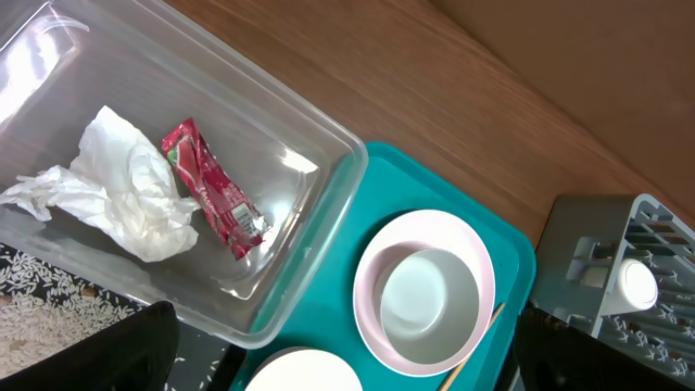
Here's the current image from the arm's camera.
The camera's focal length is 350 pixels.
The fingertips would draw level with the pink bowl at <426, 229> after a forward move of 11.3 inches.
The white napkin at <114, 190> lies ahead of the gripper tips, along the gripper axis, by 7.3 inches.
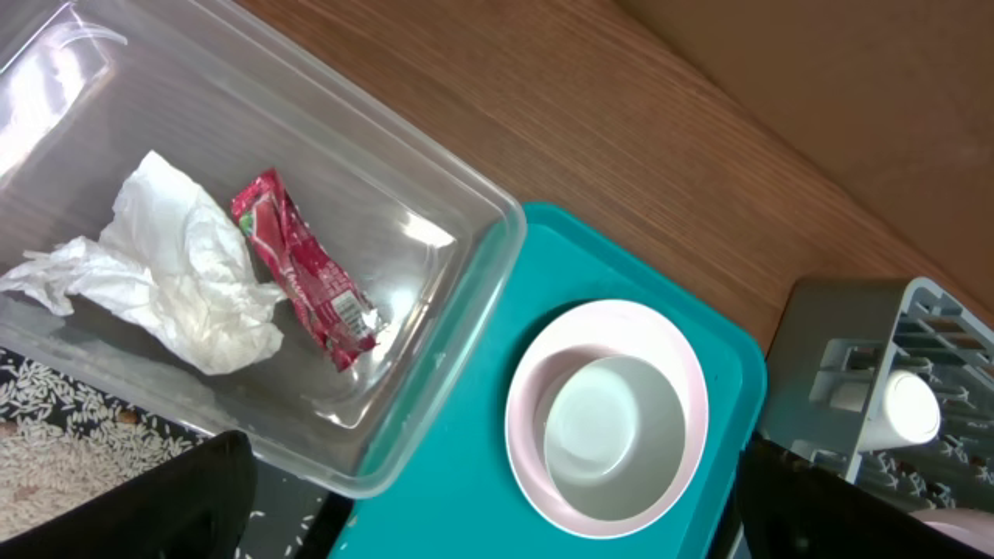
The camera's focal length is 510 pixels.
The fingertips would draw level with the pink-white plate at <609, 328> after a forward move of 11.2 inches.
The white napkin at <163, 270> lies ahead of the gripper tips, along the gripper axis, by 7.4 inches.
